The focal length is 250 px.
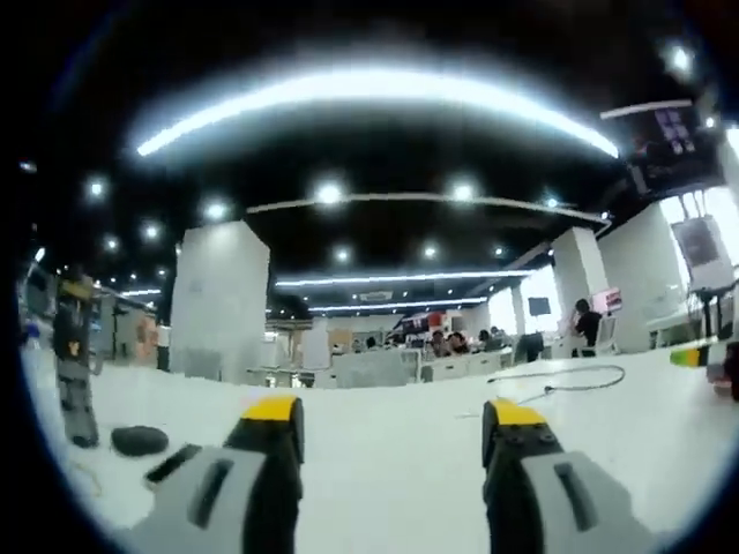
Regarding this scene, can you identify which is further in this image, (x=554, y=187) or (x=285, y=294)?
(x=285, y=294)

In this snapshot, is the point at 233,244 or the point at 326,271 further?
the point at 326,271

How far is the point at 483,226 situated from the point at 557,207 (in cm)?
148.5

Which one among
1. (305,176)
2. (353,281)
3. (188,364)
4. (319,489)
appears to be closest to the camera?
(319,489)

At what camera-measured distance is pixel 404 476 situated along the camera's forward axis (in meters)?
0.244

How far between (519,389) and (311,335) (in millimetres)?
2149

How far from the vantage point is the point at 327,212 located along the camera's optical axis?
364.3 cm

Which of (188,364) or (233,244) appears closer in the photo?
(188,364)

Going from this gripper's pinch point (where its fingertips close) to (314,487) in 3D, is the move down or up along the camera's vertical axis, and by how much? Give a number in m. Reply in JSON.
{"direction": "down", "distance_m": 0.193}

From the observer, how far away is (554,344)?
8.295ft

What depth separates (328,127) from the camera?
6.850ft

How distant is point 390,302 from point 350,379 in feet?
16.040

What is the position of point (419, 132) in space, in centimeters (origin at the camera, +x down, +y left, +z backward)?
(-166.3, -34.7, -224.5)

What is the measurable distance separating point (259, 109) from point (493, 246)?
16.183ft

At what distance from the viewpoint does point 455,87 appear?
4.262 feet

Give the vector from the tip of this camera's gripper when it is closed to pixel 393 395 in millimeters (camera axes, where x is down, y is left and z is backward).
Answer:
(366, -24, -735)

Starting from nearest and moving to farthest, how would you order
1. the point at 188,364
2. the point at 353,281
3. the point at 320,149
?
the point at 188,364 → the point at 320,149 → the point at 353,281

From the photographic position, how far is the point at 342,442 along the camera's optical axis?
377 mm

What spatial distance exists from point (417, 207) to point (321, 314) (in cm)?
363.7

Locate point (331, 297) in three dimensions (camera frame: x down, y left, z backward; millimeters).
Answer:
(296, 1415, -6083)

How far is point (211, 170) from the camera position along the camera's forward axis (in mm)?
2209

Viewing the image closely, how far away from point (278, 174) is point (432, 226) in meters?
2.713

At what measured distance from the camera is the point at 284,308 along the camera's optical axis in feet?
19.059

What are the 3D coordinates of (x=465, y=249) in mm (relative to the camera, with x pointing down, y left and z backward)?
(-774, -1698, -5059)

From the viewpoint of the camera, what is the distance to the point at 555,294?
535.9cm

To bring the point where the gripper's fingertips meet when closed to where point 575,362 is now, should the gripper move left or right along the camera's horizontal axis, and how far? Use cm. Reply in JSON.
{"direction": "right", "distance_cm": 83.4}

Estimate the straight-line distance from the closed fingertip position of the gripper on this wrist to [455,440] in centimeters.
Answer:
33.9
